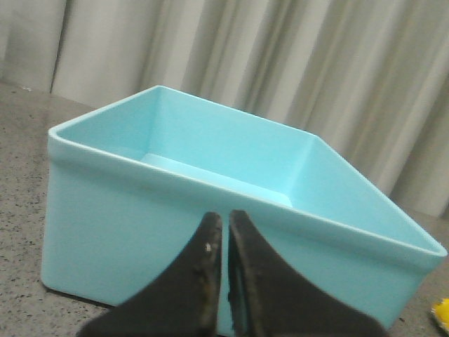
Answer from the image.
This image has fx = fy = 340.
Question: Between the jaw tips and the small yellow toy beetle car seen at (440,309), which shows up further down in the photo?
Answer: The small yellow toy beetle car seen at (440,309).

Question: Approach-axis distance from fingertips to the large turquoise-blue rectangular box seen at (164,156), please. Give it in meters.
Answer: Approximately 0.375 m.

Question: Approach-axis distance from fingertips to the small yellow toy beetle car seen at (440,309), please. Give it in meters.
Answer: Approximately 0.153 m.

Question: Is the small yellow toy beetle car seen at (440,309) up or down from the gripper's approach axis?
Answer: Down.

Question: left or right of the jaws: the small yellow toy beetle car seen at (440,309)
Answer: Right.

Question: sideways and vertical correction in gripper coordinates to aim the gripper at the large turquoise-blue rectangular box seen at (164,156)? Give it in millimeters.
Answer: Left: 83 mm, then down: 107 mm.

